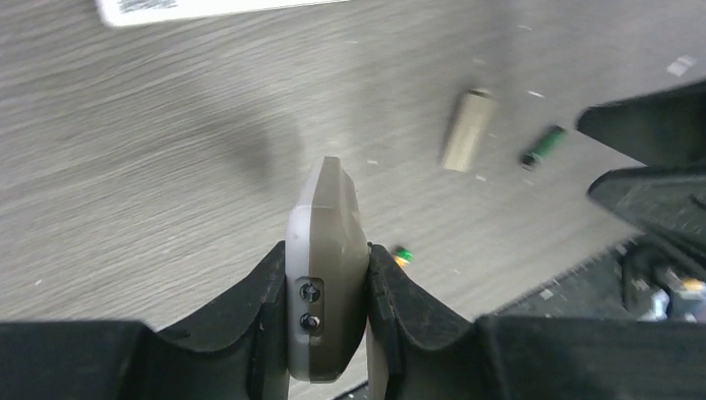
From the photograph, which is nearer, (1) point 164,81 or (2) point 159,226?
(1) point 164,81

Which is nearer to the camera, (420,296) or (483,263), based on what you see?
(420,296)

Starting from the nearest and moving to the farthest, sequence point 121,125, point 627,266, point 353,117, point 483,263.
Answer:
point 121,125
point 353,117
point 483,263
point 627,266

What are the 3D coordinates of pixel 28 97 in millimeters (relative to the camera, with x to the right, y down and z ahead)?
(-160, -51, 208)

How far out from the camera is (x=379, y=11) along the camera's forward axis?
0.886ft

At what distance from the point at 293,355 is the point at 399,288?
0.035 m

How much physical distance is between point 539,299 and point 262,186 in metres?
0.287

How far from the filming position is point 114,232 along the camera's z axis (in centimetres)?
24.3

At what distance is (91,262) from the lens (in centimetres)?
24.2

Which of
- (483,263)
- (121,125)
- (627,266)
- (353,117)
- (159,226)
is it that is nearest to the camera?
(121,125)

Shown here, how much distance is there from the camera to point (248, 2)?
219mm

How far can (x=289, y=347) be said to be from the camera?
0.368 feet

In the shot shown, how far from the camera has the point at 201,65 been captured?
0.237 meters

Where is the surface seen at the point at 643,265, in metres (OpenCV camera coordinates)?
(0.290, 0.065, 0.449)

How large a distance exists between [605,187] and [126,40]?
9.30 inches

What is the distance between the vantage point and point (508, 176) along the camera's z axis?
0.353m

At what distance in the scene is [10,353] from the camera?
0.032 m

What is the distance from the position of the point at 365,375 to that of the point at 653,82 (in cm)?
35.4

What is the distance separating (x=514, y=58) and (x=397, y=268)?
10.38 inches

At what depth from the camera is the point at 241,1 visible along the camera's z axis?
0.712ft

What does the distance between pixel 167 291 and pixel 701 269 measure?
27.2 cm

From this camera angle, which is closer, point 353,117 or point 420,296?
point 420,296

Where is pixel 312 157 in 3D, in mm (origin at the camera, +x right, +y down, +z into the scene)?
(-26, -27, 280)
